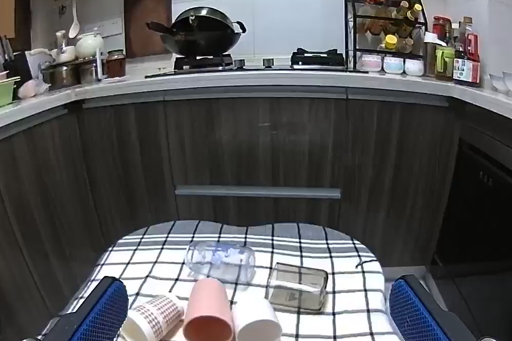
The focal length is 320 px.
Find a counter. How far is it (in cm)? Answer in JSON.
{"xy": [254, 82], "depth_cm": 92.5}
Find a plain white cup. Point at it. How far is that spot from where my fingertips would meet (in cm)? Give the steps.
Where the fingertips would meet: at (260, 274), depth ≈ 12.9 cm
Plain white cup: at (257, 321), depth ≈ 40.6 cm
Forward = object depth - fingertip depth = 40.6 - 12.9 = 27.7 cm
Right of the fingertips ≈ -0.2 cm
Down from the fingertips ≈ 14.8 cm
Distance = √(forward² + right² + down²) = √(27.7² + (-0.2)² + 14.8²) = 31.4 cm
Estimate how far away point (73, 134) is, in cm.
103.1
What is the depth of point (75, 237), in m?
1.060
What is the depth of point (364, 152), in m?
0.994
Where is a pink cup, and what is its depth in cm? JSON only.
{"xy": [207, 314], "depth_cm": 40.8}
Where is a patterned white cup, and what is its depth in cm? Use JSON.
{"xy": [152, 320], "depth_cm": 41.1}
